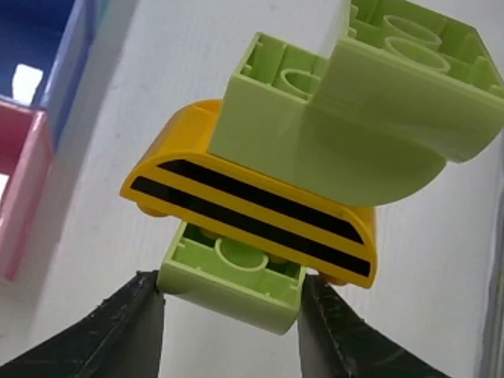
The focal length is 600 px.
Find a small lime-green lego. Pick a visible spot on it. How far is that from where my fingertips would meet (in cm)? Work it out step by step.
Where the fingertips would meet: pixel (227, 287), depth: about 14.9 cm
Small lime-green lego: pixel (223, 275), depth: about 13.1 cm
Ahead = object depth - fingertip depth = 13.1 - 14.9 = -1.8 cm
Right of the fingertips: about 0.0 cm
Down from the fingertips: about -0.5 cm
Distance = sqrt(ahead^2 + right^2 + down^2) = sqrt((-1.8)^2 + 0.0^2 + (-0.5)^2) = 1.9 cm
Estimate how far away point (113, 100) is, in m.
0.34
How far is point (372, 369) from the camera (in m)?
0.09
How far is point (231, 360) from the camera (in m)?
0.33
